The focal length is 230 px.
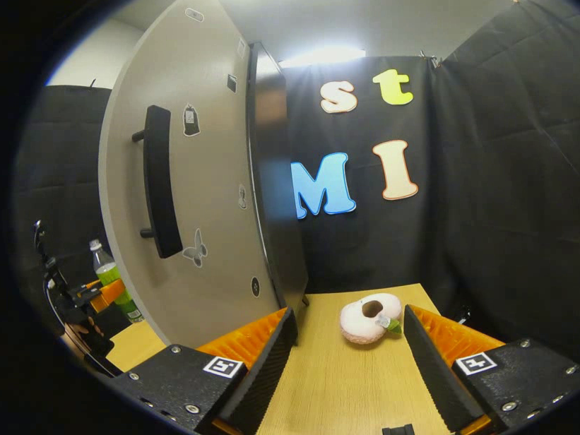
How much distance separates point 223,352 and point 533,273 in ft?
2.597

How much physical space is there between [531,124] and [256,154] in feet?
2.640

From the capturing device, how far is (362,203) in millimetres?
955

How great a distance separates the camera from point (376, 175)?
932mm

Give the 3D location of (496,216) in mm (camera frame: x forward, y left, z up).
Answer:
(538, -701, -5)

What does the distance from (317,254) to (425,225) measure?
522 mm

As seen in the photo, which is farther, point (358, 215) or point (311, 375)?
point (358, 215)

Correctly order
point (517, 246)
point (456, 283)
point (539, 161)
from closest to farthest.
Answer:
point (539, 161) → point (517, 246) → point (456, 283)

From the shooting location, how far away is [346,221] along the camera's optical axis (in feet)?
3.219

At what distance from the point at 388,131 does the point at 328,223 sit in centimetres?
57.1

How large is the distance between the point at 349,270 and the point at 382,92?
1.042m

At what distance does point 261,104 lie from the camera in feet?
1.563

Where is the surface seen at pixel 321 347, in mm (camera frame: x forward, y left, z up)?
(558, -63, -429)

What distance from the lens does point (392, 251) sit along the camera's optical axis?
36.56 inches

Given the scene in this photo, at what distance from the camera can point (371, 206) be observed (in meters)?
0.943

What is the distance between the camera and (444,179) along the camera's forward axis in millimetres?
831

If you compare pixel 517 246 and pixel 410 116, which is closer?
pixel 517 246

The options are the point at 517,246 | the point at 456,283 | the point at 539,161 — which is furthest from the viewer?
the point at 456,283

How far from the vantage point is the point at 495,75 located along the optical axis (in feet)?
1.325

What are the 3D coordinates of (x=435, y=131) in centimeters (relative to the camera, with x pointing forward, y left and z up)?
(84.1, -67.0, 47.3)

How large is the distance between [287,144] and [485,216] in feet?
2.559

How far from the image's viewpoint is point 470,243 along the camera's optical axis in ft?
2.224

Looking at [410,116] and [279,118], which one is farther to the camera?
[410,116]
